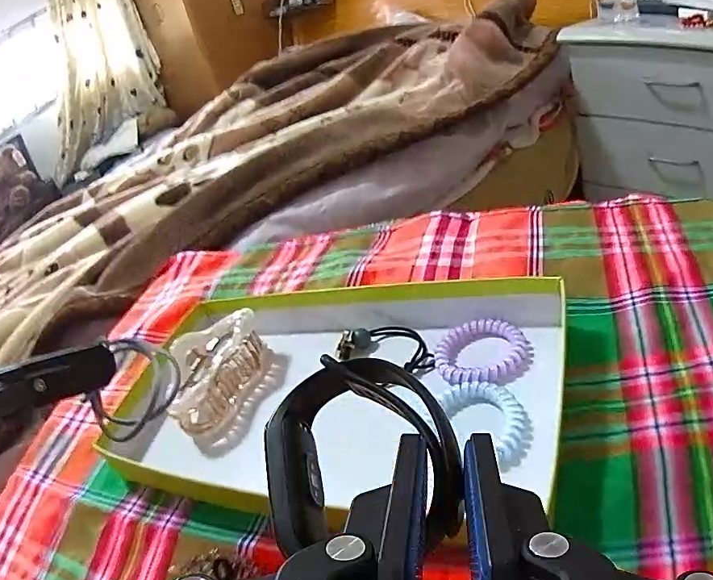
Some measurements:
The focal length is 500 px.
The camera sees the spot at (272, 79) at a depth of 1427 millimeters.
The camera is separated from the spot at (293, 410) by 146 millimeters.
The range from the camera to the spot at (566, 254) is 327 millimeters.
